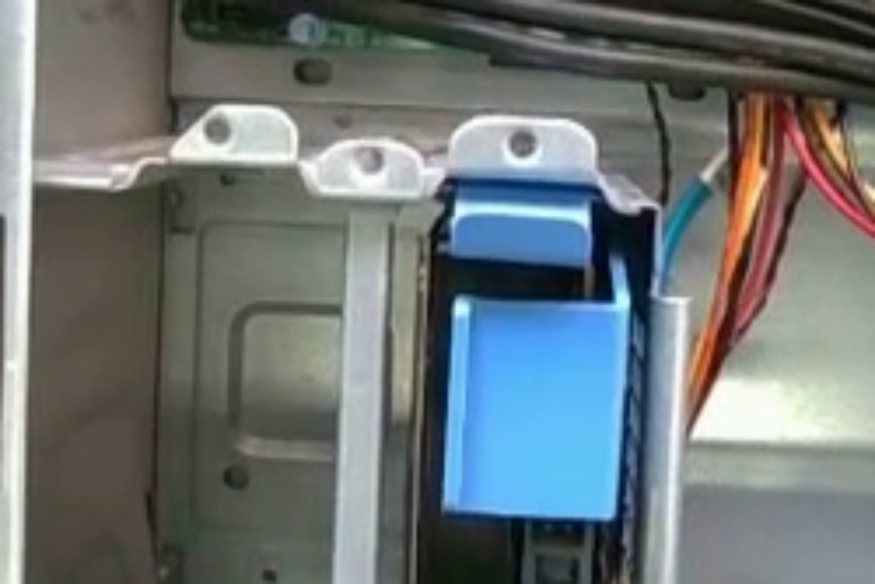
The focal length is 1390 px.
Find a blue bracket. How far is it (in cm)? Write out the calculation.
Position in the image: (537, 368)
Edge pixels: (534, 519), (543, 187)
Apparent span = √((543 − 534)² + (519 − 187)²) = 332 px
Real span ≈ 4.0 cm
Depth = focal length × real span / apparent span = 1390 × 4.0 / 332 = 16.7 cm
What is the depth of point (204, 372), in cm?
32.3
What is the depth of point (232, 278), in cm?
32.2
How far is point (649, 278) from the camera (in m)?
0.176
